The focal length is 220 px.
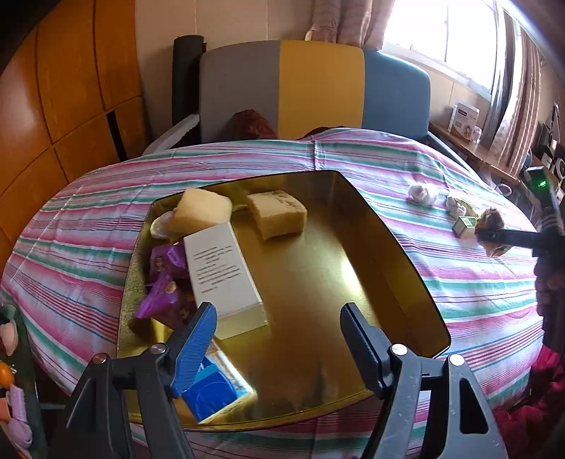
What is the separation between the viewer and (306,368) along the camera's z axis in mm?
176

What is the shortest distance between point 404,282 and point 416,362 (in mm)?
157

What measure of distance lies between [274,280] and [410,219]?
0.26 meters

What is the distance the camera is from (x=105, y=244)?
283mm

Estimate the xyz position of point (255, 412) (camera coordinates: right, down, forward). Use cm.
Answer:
(-1.9, 14.3, 14.6)

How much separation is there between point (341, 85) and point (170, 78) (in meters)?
0.99

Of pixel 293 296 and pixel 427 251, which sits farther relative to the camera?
pixel 427 251

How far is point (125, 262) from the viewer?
0.26 metres

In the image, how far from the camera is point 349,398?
147mm

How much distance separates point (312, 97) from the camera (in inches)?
30.62

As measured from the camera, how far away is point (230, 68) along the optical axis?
0.72 metres

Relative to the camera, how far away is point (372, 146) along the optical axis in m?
0.45

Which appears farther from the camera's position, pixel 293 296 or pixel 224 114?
pixel 224 114

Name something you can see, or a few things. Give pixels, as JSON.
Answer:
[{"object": "gold tin", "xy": [406, 254]}]

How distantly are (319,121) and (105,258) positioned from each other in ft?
3.07

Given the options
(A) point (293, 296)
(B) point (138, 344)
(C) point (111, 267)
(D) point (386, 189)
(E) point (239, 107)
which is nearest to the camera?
(B) point (138, 344)

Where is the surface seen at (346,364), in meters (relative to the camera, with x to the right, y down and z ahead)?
(0.064, 0.111, 0.175)

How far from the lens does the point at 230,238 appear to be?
20.2cm
